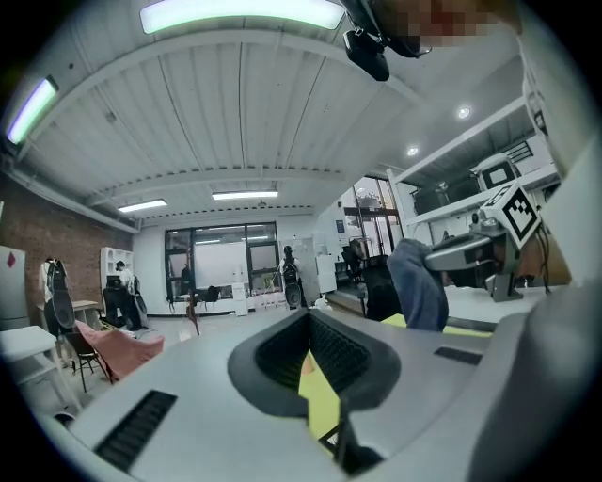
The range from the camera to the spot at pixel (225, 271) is 3.8 m.
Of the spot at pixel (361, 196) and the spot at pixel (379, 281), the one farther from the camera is the spot at pixel (361, 196).
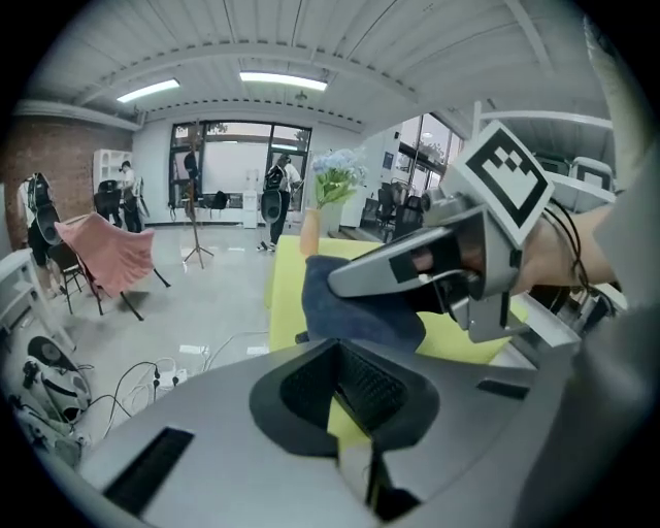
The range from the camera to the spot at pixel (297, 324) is 0.2 m.
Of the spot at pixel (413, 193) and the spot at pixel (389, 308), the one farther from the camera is the spot at pixel (413, 193).
